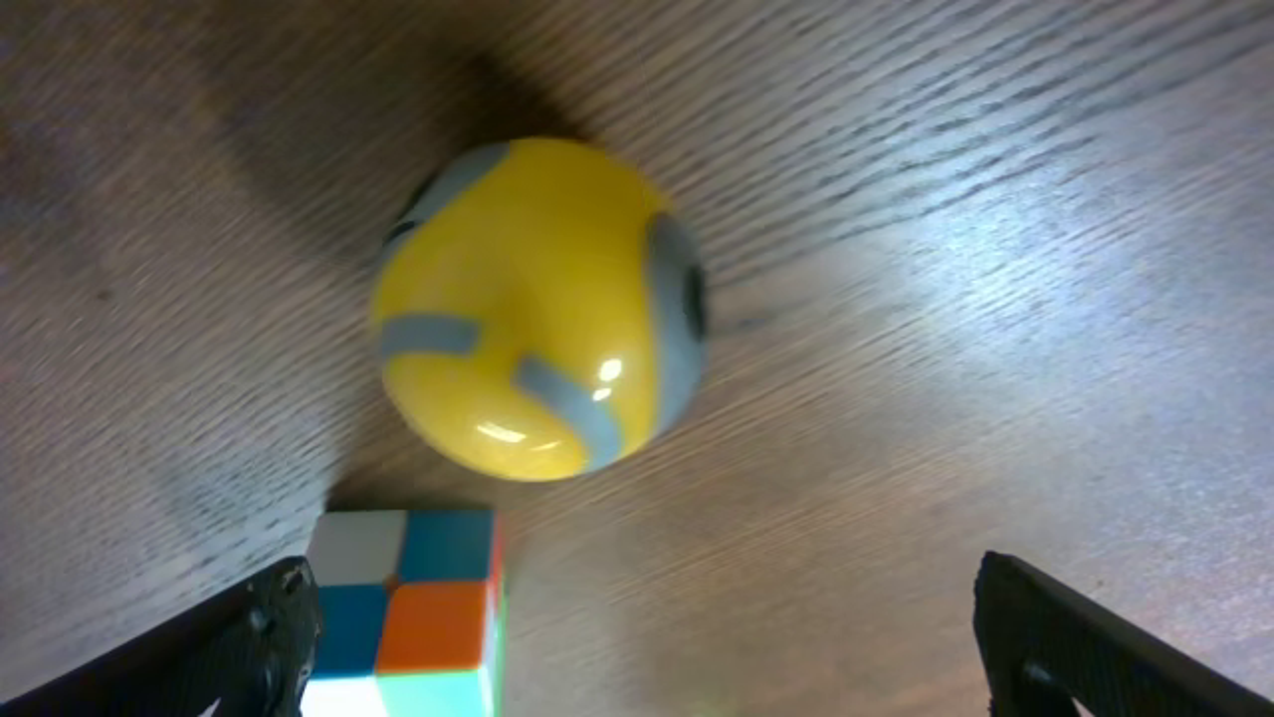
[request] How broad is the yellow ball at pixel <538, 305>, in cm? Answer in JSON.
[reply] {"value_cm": 5.0}
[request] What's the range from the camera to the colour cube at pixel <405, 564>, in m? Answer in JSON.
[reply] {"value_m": 0.172}
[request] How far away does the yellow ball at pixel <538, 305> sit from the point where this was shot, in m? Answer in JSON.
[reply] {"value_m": 0.087}
